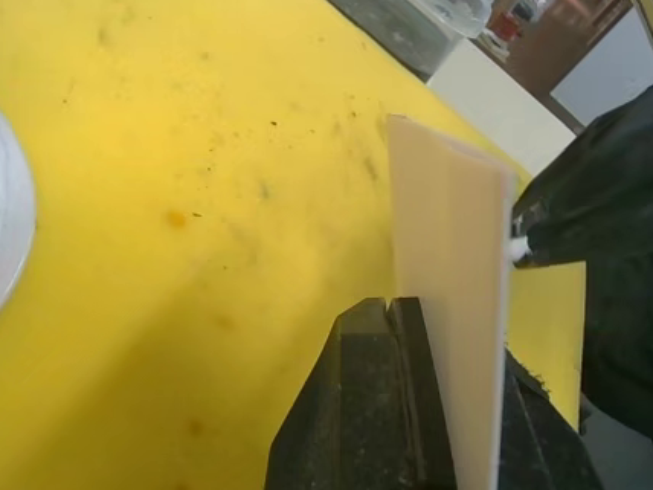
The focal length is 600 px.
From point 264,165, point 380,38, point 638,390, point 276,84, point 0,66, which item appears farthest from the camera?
point 638,390

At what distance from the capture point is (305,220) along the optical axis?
0.653ft

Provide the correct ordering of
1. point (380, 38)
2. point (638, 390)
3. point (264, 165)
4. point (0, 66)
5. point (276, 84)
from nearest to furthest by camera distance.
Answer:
point (0, 66) → point (264, 165) → point (276, 84) → point (380, 38) → point (638, 390)

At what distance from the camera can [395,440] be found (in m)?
0.062

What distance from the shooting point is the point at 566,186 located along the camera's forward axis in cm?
11.0

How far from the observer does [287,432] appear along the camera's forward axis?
67mm

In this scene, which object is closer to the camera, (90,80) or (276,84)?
(90,80)

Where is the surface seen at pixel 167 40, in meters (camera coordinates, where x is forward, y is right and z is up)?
(0.221, -0.057, 0.073)

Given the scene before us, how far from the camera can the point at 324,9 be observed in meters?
0.323

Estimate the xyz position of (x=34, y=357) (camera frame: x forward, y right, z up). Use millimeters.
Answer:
(122, -59, -23)

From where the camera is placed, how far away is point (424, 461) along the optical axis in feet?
0.197

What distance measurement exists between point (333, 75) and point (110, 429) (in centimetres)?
20.2

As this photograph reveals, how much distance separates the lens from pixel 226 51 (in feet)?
0.785

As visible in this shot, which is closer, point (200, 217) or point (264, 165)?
point (200, 217)

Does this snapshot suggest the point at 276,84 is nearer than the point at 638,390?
Yes

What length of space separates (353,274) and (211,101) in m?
0.078

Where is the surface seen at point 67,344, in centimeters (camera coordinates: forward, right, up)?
(12.8, -5.4, -2.1)

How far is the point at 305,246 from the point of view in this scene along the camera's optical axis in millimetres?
190

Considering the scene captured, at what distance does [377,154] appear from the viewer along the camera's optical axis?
255mm

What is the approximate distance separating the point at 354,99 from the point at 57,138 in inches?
5.77

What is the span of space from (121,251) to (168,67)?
0.285 feet

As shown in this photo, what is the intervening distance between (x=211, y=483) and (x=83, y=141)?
0.099 meters
